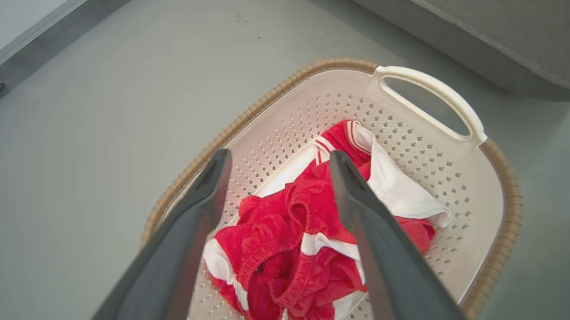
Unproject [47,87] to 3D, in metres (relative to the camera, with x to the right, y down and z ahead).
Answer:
(-0.481, -0.146, 0.455)

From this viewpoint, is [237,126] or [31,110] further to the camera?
[31,110]

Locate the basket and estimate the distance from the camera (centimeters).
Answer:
(455, 198), 26.5 centimeters

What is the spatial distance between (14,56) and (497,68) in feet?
2.970

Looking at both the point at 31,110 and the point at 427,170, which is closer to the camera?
the point at 427,170

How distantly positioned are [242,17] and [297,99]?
0.317 metres

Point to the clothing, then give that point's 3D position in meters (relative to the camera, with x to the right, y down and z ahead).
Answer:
[299,243], at (0.015, 0.091, 0.277)

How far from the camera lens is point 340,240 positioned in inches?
11.05

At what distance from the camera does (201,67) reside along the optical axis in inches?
17.48

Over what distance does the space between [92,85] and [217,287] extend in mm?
451

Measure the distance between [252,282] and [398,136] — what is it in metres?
0.230

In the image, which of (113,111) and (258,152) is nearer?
(258,152)

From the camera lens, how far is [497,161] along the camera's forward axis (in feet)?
0.694

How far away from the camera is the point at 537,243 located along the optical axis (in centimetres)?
33.1

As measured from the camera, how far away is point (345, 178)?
0.301 feet

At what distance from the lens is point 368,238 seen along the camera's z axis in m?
0.073

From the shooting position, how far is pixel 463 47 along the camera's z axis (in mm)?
335

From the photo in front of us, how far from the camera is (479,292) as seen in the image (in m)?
0.185

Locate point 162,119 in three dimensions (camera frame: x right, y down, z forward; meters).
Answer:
(-0.213, -0.071, 0.417)
